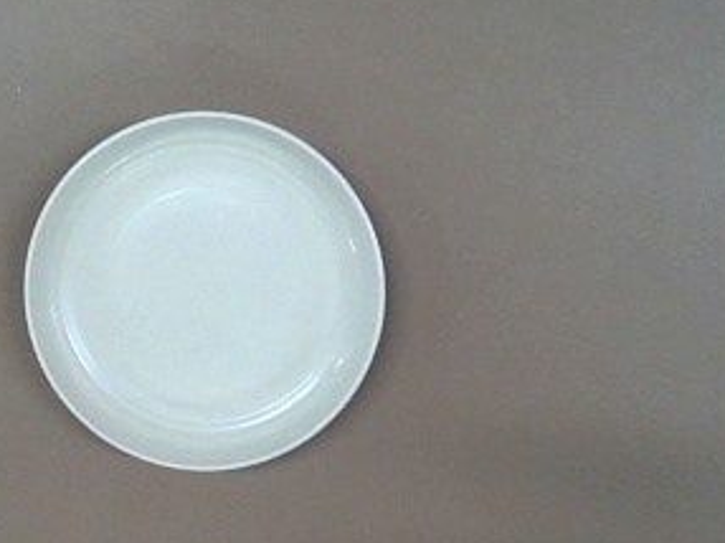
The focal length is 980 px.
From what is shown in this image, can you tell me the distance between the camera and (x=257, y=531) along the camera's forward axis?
1.899 feet

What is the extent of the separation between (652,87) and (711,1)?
0.170 feet

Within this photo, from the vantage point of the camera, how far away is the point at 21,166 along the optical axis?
1.781 ft

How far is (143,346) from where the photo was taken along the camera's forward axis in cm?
55.4

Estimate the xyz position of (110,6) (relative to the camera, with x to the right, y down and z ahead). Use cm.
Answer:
(-13.7, -14.3, 53.8)

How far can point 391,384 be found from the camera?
22.70 inches

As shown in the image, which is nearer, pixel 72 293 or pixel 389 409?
pixel 72 293

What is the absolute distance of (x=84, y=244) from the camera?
0.540 metres

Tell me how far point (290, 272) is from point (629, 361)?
0.204 meters

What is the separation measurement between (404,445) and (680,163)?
0.720 ft

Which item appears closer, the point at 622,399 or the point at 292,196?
the point at 292,196

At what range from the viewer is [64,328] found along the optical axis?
543mm

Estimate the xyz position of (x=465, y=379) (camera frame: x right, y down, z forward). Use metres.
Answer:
(0.059, 0.064, 0.580)

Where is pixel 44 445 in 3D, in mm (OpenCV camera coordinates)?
(-190, 103, 562)

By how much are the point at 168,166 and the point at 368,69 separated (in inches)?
4.76

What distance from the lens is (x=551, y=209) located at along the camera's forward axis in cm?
57.5

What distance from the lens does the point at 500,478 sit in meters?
0.589

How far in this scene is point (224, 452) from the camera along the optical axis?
0.557 metres

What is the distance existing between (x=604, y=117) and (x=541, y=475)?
0.207 meters

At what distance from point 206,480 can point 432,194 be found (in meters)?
0.212
